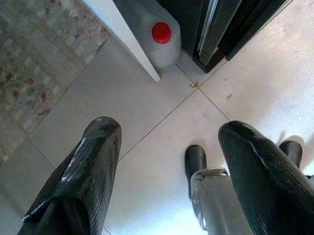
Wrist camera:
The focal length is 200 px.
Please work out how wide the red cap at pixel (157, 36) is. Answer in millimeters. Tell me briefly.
roughly 44mm

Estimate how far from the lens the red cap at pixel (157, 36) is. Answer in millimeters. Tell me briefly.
Depth: 453mm.

